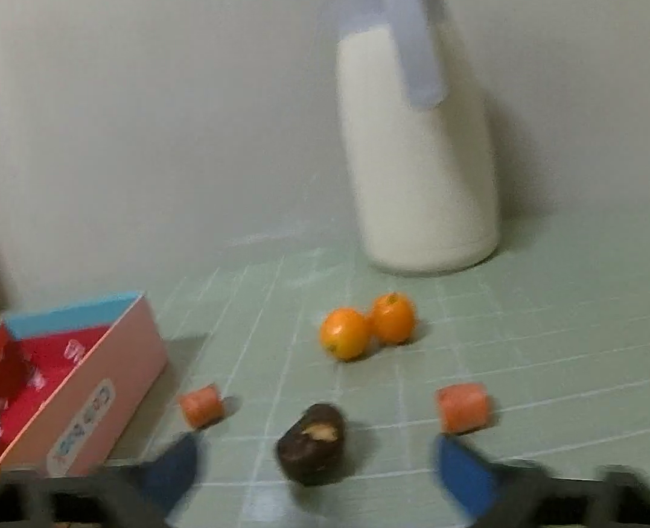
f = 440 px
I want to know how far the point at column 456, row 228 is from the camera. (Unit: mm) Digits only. 358
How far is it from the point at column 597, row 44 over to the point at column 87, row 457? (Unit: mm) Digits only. 612
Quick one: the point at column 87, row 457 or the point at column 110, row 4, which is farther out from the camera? point at column 110, row 4
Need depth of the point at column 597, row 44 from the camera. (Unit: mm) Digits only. 412
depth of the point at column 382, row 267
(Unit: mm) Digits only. 402
